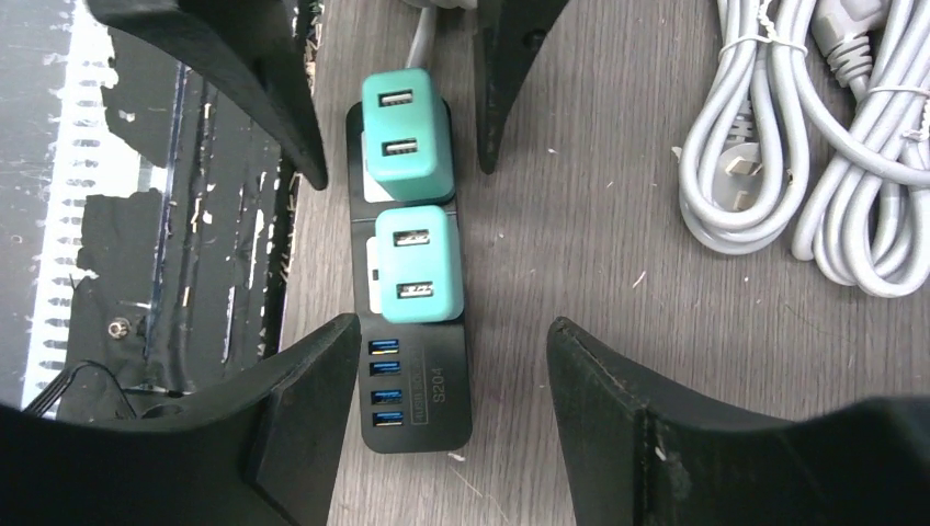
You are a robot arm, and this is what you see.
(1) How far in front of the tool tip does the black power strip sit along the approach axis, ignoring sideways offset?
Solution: about 0.9 cm
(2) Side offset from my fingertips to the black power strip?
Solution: left 1.6 cm
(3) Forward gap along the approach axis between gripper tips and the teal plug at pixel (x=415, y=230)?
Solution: about 3.3 cm
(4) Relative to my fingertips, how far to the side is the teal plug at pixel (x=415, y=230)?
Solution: left 1.2 cm
